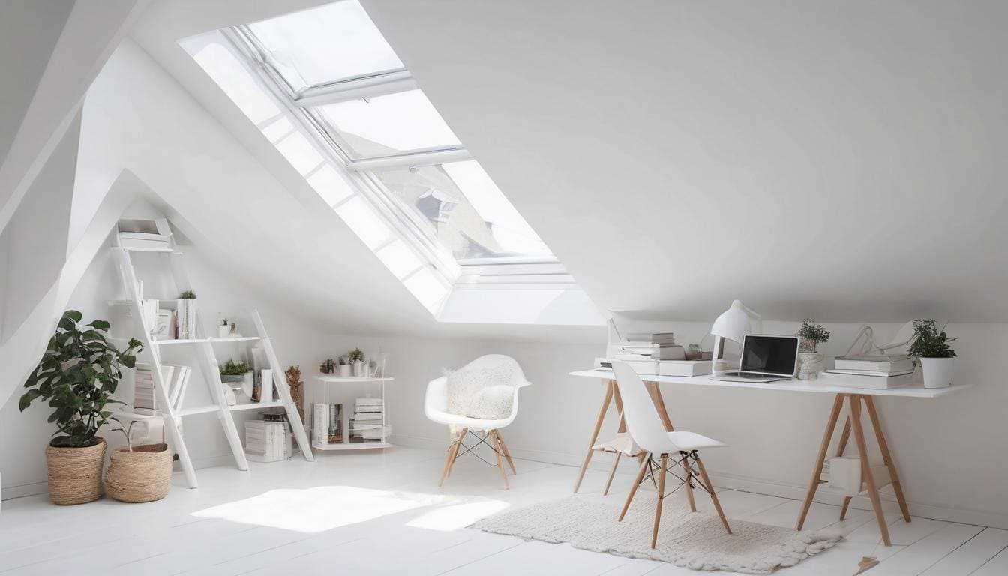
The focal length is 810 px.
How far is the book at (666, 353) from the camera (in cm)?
419.9
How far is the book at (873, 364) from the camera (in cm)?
350.4
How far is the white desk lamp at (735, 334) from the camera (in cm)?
380.7
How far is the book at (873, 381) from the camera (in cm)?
349.0
